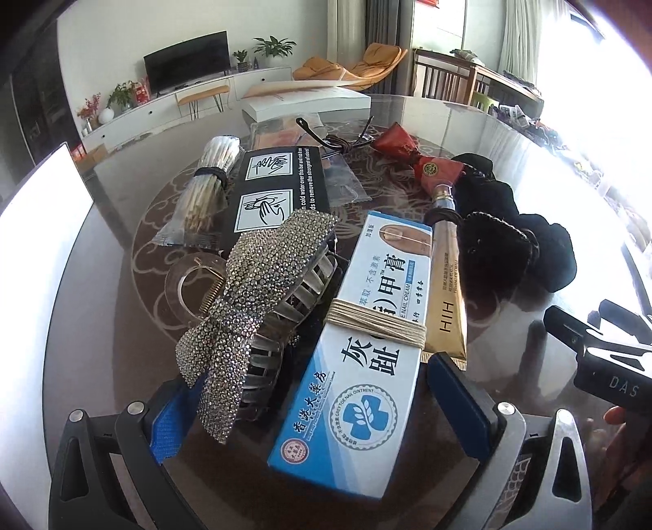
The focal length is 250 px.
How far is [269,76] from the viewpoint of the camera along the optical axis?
6.291 feet

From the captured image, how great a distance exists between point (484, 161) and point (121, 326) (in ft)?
1.04

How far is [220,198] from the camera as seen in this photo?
172 mm

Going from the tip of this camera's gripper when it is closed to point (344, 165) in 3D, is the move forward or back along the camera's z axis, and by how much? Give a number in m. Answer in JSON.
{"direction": "forward", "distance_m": 0.082}

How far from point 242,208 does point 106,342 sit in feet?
0.42

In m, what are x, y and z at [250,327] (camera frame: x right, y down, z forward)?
(-0.022, 0.014, 0.077)

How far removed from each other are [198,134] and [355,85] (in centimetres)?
185.3

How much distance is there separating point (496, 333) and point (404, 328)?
7.9 cm

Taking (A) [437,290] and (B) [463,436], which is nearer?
(B) [463,436]

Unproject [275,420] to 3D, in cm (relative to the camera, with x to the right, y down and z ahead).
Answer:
(-2.0, 6.2, 10.2)

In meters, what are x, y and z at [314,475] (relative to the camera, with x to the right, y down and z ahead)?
(-0.002, 0.061, 0.063)

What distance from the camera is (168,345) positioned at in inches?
4.76

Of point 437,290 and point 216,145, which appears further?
point 216,145

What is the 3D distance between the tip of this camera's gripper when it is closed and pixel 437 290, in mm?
73

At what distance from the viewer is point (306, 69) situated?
152.1 cm

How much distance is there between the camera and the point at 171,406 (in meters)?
0.07

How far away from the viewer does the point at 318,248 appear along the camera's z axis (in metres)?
0.09

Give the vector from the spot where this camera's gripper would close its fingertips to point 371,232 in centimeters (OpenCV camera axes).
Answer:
(2.8, -6.2, 0.1)

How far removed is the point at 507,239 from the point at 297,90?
0.44 m

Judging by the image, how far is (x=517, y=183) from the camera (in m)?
0.24

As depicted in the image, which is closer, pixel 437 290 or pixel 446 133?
pixel 437 290

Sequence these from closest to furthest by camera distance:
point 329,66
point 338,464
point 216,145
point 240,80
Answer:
point 338,464 → point 216,145 → point 329,66 → point 240,80

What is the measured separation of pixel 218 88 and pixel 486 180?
2.60 meters

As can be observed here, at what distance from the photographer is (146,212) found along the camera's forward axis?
19.5 centimetres

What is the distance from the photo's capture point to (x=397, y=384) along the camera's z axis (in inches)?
3.26

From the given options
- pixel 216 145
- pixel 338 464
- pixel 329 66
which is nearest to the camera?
pixel 338 464

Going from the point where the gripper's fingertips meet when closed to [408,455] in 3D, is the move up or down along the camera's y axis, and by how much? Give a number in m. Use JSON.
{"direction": "down", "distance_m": 0.044}
